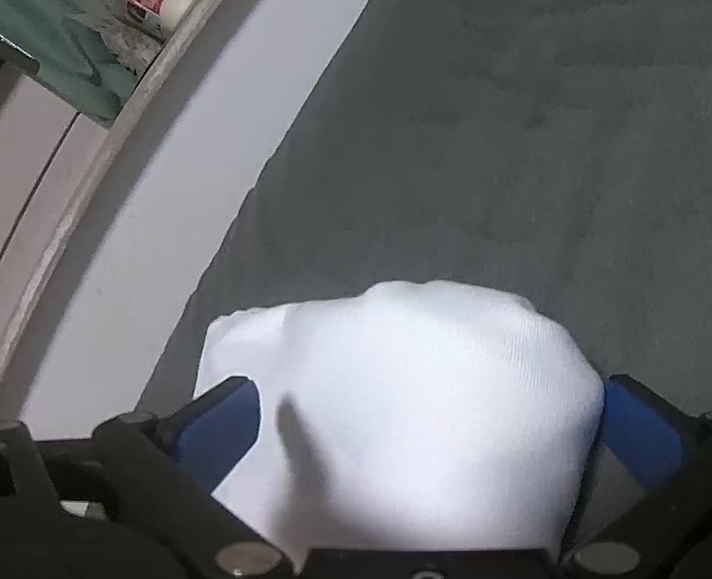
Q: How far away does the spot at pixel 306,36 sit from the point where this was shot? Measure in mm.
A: 616 millimetres
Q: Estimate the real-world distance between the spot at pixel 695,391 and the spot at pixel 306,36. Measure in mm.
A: 589 millimetres
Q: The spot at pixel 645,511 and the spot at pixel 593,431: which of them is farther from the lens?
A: the spot at pixel 593,431
